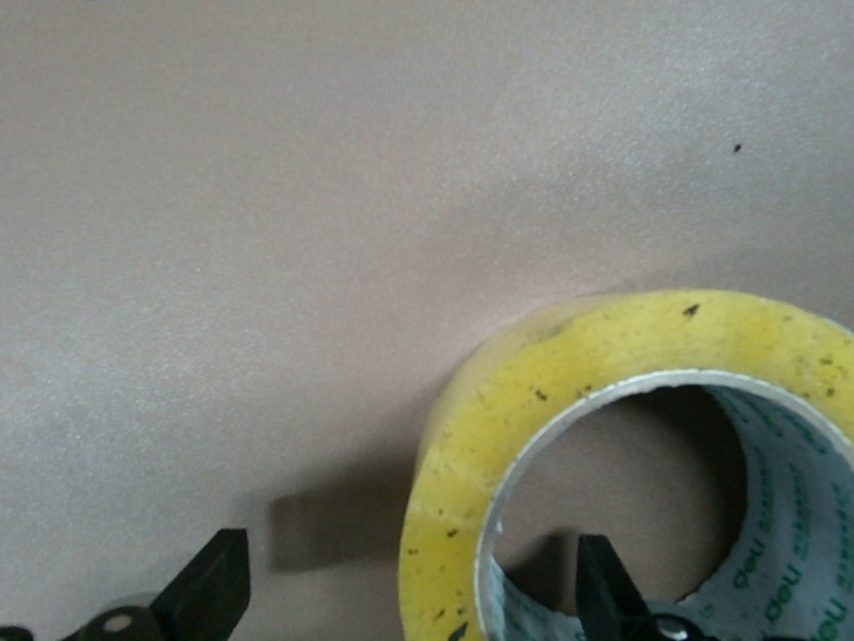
1. How much do the fingers need to go left or right to get in line with the tape at (814, 569), in centimeters? Roughly is fine. Leave out the unit. Use signs: + is right.
+9
